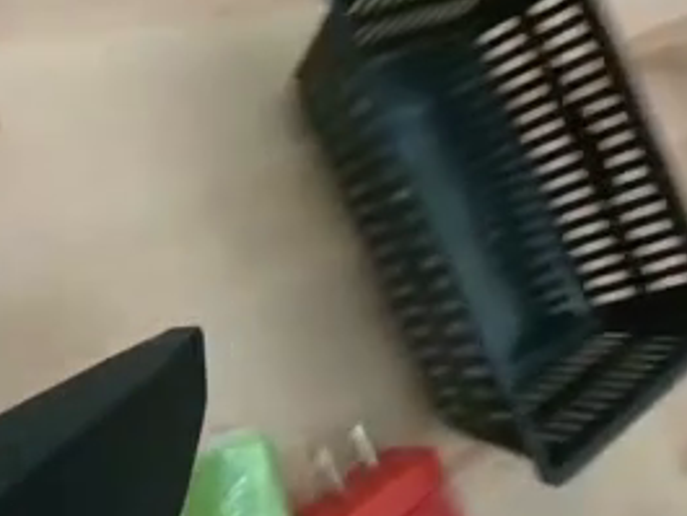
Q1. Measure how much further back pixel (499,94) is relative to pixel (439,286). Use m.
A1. around 0.077 m

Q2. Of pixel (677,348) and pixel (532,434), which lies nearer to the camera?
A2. pixel (532,434)

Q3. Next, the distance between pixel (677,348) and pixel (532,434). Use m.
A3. around 0.073 m

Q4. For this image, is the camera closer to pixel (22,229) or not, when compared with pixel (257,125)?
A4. yep

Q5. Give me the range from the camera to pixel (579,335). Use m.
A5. around 0.310 m

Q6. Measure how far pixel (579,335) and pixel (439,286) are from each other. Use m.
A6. around 0.093 m

